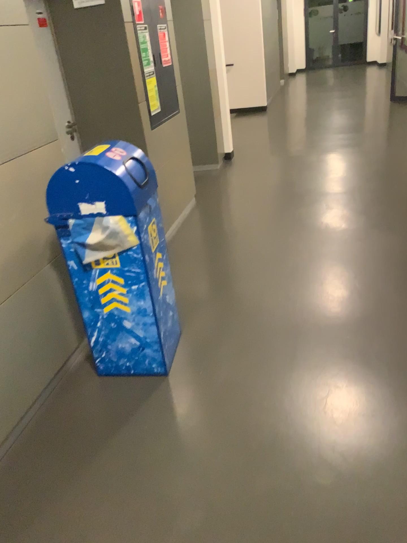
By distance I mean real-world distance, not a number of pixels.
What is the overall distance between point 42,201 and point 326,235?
207cm

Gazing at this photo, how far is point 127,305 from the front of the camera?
208cm

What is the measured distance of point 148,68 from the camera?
3.37m

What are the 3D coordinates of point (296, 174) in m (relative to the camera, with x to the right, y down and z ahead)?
(0.99, -0.96, 4.77)

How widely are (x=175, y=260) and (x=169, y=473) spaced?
1.78m

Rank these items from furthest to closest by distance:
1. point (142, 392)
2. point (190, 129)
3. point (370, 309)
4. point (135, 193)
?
point (190, 129) > point (370, 309) > point (142, 392) > point (135, 193)

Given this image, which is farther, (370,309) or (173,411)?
(370,309)

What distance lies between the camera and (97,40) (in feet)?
9.98

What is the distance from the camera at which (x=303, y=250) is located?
319 centimetres

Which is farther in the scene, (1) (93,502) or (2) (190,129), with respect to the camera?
(2) (190,129)

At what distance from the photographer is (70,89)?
3.21 m

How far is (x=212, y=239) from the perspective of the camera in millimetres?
3549

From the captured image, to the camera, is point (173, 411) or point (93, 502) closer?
point (93, 502)

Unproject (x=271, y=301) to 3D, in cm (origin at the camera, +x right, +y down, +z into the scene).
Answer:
(40, 21, 266)

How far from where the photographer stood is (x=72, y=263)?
203 centimetres

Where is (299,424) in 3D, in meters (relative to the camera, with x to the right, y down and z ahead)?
(0.39, 0.64, 1.84)

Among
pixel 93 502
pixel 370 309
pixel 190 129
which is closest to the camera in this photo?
pixel 93 502

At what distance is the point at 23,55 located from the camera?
6.51 ft

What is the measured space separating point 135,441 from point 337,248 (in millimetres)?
1953

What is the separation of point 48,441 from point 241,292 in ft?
4.51

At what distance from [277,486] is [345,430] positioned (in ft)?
1.20

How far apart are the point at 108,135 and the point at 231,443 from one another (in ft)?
7.89

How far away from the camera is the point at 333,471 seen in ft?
5.35
